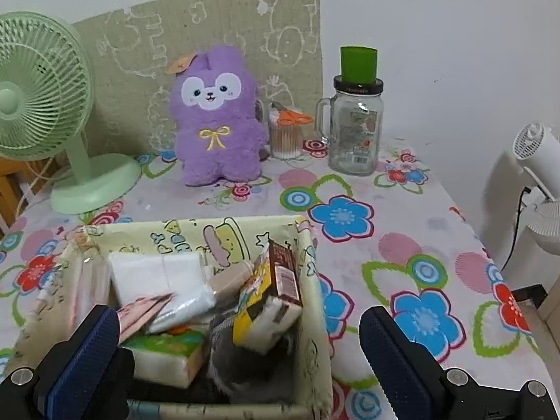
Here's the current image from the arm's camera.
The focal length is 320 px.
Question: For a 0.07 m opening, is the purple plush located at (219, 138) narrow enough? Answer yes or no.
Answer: no

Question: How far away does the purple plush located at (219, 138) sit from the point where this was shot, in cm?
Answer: 44.6 cm

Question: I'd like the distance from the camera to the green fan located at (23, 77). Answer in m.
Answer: 0.294 m

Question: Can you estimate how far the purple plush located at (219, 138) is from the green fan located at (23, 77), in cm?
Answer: 28.4 cm

